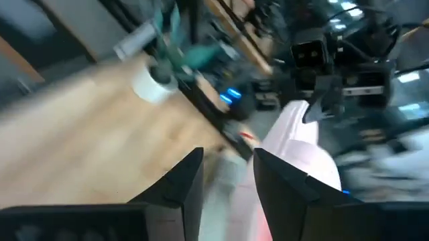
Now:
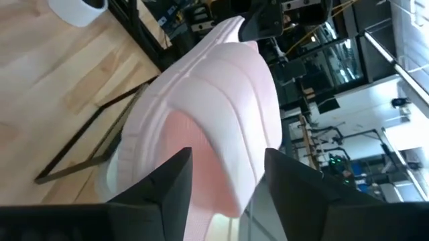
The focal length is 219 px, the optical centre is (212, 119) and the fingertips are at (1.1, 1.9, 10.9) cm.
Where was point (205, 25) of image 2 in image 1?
[268, 95]
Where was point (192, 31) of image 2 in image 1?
[256, 98]
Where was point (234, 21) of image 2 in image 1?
[300, 109]
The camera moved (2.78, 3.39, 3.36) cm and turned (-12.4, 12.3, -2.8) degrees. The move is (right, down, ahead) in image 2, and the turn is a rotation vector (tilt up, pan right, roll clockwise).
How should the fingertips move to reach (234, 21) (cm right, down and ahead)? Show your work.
Match in image 1: (300, 109)
Lens distortion: small
With the camera's turn undone = (300, 109) rotated by (12.4, -12.3, 2.8) degrees = (252, 65)
Parallax in y = 65 - 21 = 44 px
Pixels from centre = 65 - 119 = -54 px
Depth = (focal length * move down - pixels from centre * move ahead) / parallax = (219 * 3.39 - (-54) * 3.36) / 44 = (742.41 - (-181.44)) / 44 = 923.85 / 44 = 21.0 cm
Right of the camera = (x - centre x) * depth / focal length = (234 - 212) * 21.0 / 219 = 2.1 cm
Down from the camera = (y - centre y) * depth / focal length = (21 - 119) * 21.0 / 219 = -9.4 cm
Offset = (right, down, depth) - fingertips = (2.1, -9.4, 21.0) - (1.1, 1.9, 10.9) = (1.0, -11.3, 10.1) cm
Is that point where the fingertips would close? no
